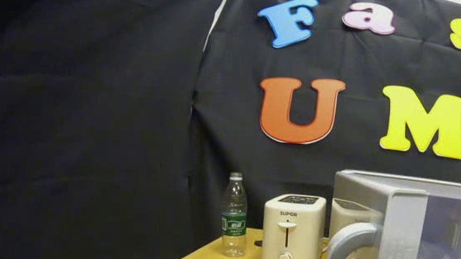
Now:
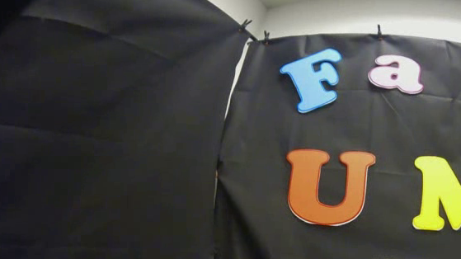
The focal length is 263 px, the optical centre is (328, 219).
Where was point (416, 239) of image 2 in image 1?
[383, 158]
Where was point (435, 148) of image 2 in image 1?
[403, 80]
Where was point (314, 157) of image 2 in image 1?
[287, 83]
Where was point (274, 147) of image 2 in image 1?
[248, 77]
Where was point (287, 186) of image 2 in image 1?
[259, 110]
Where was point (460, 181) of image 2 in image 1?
[426, 109]
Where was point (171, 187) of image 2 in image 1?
[148, 115]
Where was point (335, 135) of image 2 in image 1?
[307, 66]
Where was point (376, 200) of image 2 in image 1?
[345, 122]
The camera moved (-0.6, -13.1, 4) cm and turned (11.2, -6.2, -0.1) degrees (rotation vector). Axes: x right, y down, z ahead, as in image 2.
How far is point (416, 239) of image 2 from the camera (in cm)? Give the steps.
Same point in image 1: (383, 158)
Lens distortion: too large to triangulate
Depth ≈ 83.8 cm
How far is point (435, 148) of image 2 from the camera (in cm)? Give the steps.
Same point in image 1: (403, 80)
Lens distortion: too large to triangulate
Depth ≈ 85.9 cm
